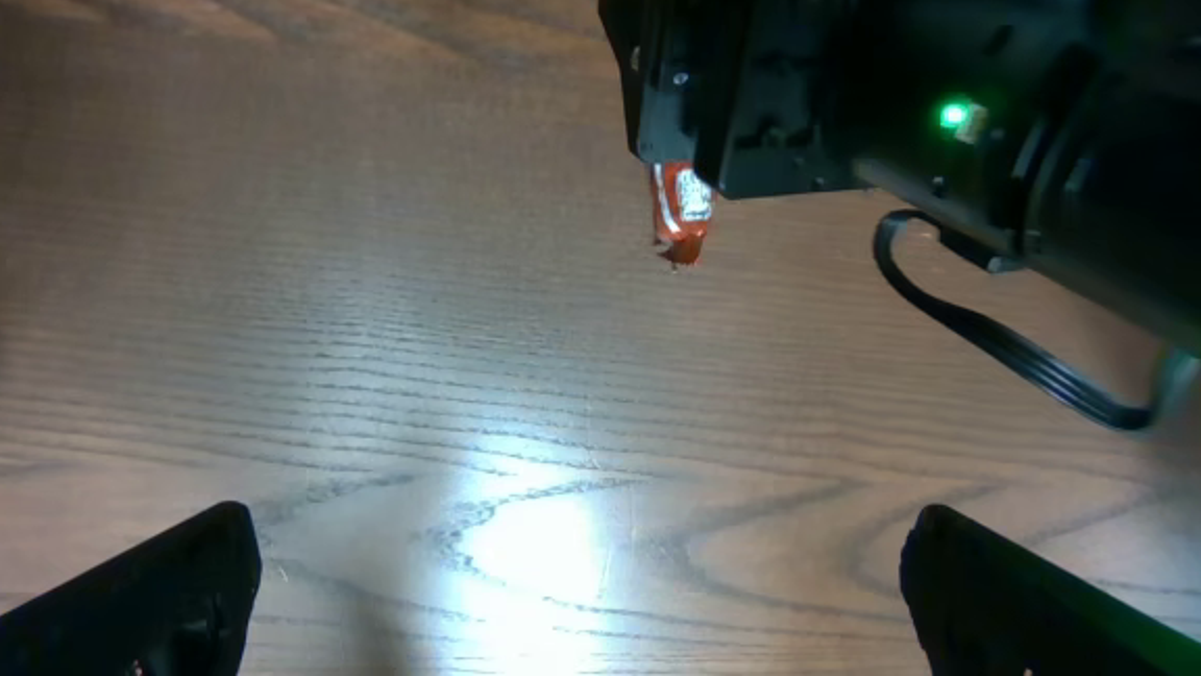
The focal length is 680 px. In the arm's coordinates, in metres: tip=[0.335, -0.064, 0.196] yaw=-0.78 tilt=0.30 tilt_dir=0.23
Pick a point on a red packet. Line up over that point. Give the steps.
Red packet: pixel (682, 195)
Spot straight below the gripper: (499, 284)
Gap right in the image ≈ 0.065 m
Gap up in the image ≈ 0.041 m
Image right, in the arm's axes = (cos(yaw), sin(yaw)) = (cos(-0.78), sin(-0.78)) = (0.711, -0.703)
Image up, in the arm's axes = (-sin(yaw), cos(yaw)) = (0.703, 0.711)
Move = gap right × image right + gap up × image up = 0.065 × (0.711, -0.703) + 0.041 × (0.703, 0.711) = (0.075, -0.017) m
New position = tip + move = (0.335, -0.064) + (0.075, -0.017) = (0.410, -0.081) m
Length of the move = √(0.075² + (-0.017)²) = 0.077 m
Already lined up (within 0.02 m)? 0.077 ≥ 0.02, so no
